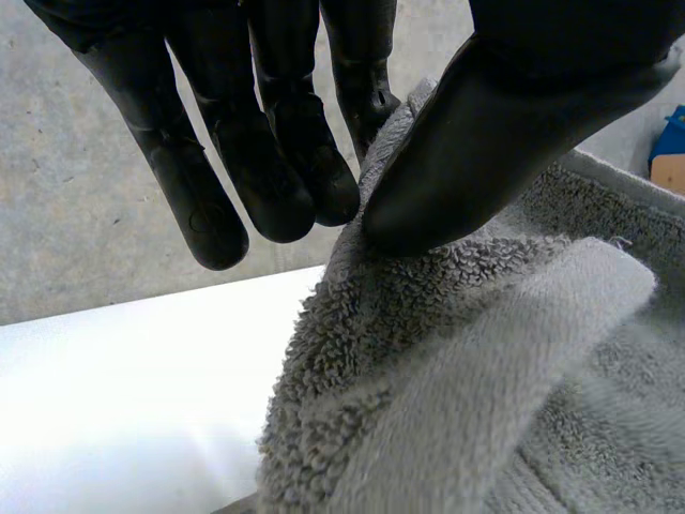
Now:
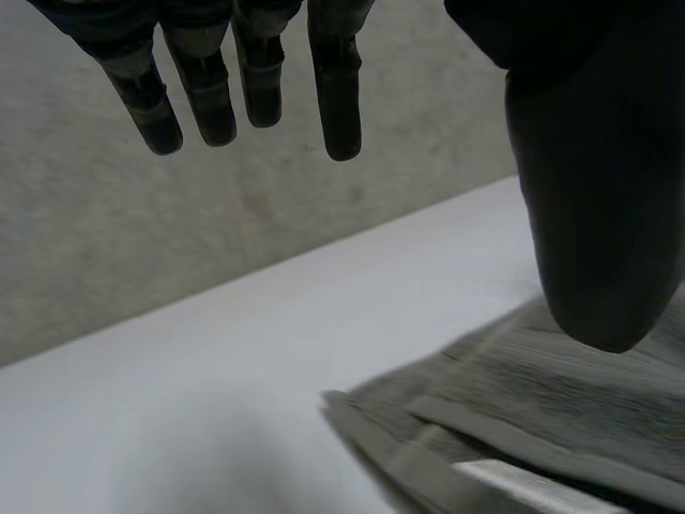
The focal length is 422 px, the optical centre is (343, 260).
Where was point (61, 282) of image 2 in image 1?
[85, 243]
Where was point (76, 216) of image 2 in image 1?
[117, 177]
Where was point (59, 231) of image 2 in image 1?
[96, 189]
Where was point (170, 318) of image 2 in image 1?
[195, 302]
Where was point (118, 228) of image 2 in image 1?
[156, 198]
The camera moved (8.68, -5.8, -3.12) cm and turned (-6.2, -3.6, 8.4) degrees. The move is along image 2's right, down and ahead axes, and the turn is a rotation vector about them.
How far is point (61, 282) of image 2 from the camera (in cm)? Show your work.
Same point in image 1: (85, 243)
Lens distortion: small
Corrected for the turn = (85, 243) rotated by (6.2, 3.6, -8.4) degrees = (116, 234)
Disparity in x = 116 - 61 = 55 px
Pixels from centre = 116 - 343 = -227 px
Depth = (focal length * move right - pixels from centre * move ahead) / disparity = (422 * 8.68 - (-227) * (-3.12)) / 55 = (3662.96 - 708.24) / 55 = 2954.72 / 55 = 53.7 cm
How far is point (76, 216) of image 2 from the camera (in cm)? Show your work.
Same point in image 1: (117, 177)
Lens distortion: small
Corrected for the turn = (117, 177) rotated by (6.2, 3.6, -8.4) degrees = (133, 164)
Disparity in x = 133 - 76 = 57 px
Pixels from centre = 133 - 343 = -210 px
Depth = (focal length * move right - pixels from centre * move ahead) / disparity = (422 * 8.68 - (-210) * (-3.12)) / 57 = (3662.96 - 655.2) / 57 = 3007.76 / 57 = 52.8 cm
